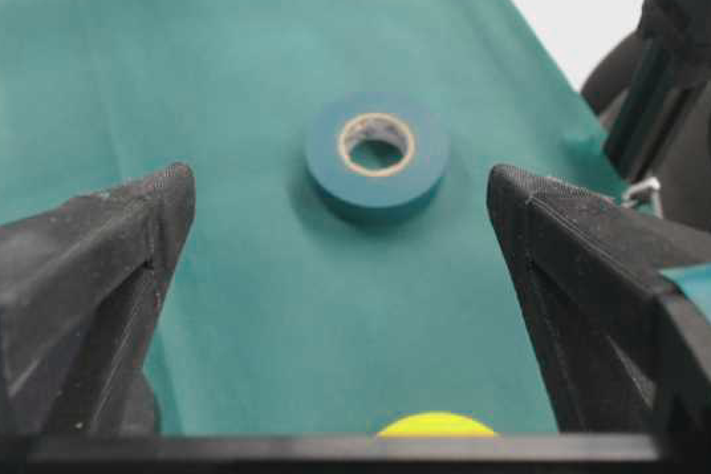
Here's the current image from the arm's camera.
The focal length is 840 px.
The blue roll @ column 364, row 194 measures 7.1 centimetres across.
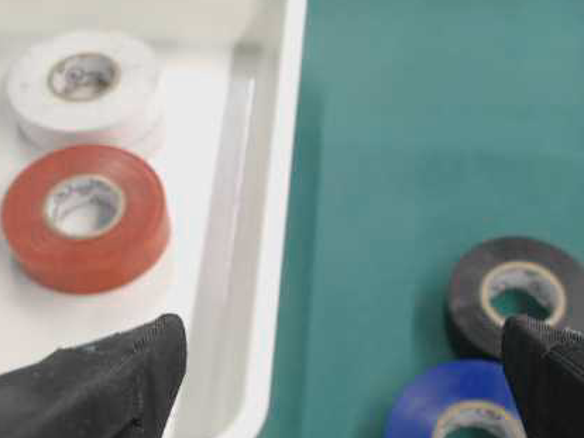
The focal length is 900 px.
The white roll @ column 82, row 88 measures 7.6 centimetres across.
